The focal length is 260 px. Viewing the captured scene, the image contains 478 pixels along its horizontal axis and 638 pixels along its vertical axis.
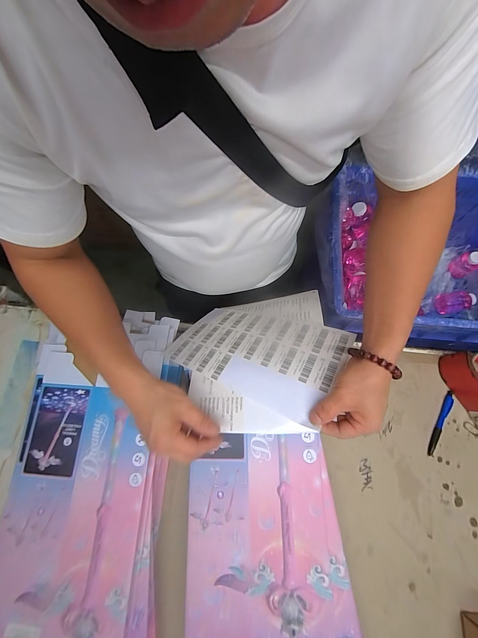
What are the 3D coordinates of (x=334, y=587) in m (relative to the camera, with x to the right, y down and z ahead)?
(0.130, 0.367, 0.353)

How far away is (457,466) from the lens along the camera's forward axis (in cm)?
47.0

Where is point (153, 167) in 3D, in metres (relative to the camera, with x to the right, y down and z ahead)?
(-0.071, -0.126, 0.214)

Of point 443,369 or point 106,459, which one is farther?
point 443,369

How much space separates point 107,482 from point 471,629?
599 millimetres

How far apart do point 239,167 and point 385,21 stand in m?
0.127

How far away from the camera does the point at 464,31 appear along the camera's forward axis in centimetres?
16.6

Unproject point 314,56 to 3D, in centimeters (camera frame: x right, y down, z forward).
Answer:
(4.8, -16.5, 16.3)

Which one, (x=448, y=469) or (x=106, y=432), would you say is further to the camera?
(x=448, y=469)

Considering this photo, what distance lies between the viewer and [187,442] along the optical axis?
0.953 ft

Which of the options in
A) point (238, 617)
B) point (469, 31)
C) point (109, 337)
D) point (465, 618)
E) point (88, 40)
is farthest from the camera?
point (465, 618)

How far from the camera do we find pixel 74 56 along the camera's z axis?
5.67 inches

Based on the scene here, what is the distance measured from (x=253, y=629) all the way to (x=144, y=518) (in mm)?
206

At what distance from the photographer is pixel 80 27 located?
0.447 ft

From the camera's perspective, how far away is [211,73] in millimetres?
163

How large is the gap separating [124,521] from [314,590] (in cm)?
28.4

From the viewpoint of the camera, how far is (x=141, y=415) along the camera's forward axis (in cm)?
29.7

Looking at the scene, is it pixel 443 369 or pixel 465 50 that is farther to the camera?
pixel 443 369

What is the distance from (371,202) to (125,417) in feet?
2.319

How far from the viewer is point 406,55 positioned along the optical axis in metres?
0.170

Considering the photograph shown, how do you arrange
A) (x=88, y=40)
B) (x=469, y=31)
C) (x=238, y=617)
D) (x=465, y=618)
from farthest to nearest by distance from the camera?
(x=465, y=618)
(x=238, y=617)
(x=469, y=31)
(x=88, y=40)

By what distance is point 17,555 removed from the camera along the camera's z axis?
1.257ft

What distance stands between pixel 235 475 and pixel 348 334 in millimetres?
275
